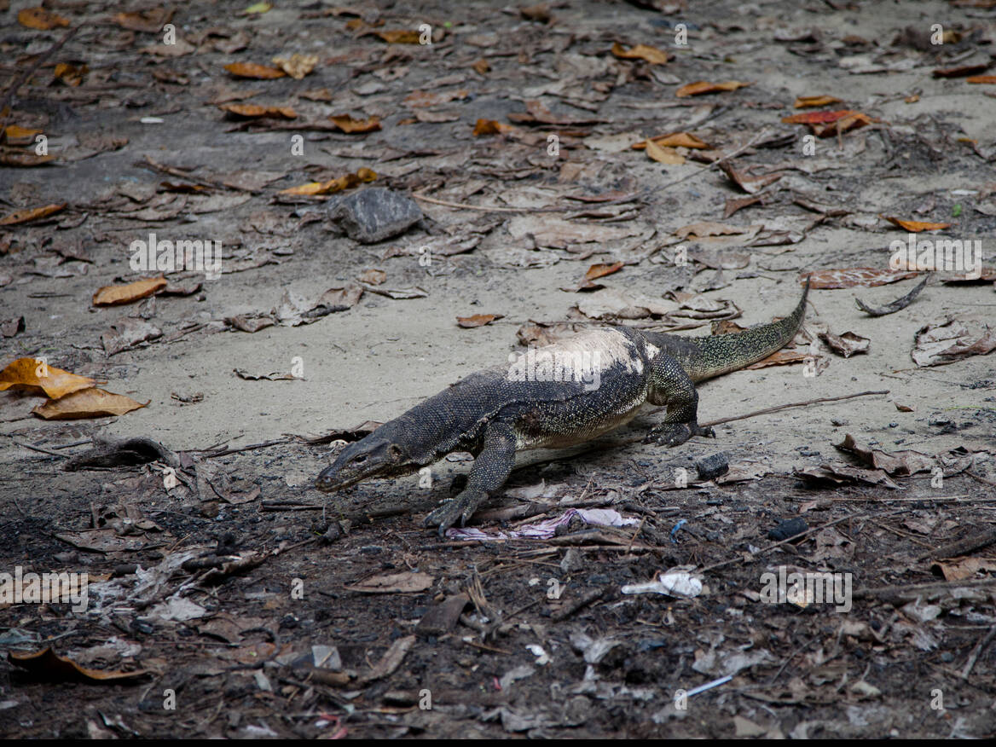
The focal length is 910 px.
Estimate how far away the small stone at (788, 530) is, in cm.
407.4
